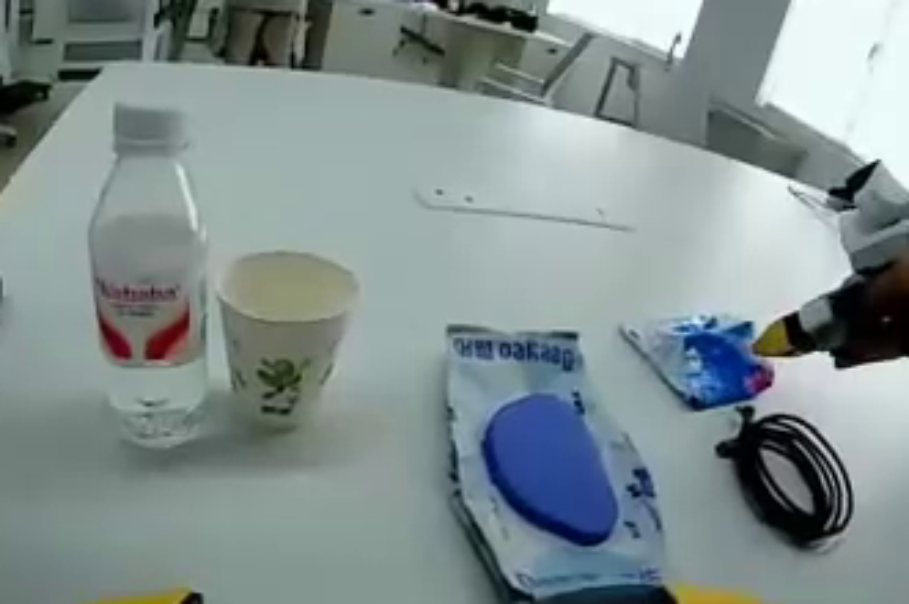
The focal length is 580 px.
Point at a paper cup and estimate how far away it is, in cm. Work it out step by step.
Location: (286, 300)
Edge pixels: (247, 411), (300, 252)
Span in pixels = sqrt((300 - 247)**2 + (411 - 252)**2) = 168 px
Physical span ~ 9.1 cm
Distance from the camera = focal length * physical span / span in pixels = 580 * 9.1 / 168 = 31.4 cm
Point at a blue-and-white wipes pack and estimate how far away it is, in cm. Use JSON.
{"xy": [525, 372], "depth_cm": 39.3}
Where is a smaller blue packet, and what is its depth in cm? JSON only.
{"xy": [701, 355], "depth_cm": 47.3}
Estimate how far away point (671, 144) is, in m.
1.30
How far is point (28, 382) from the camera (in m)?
0.29
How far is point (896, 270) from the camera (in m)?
0.34
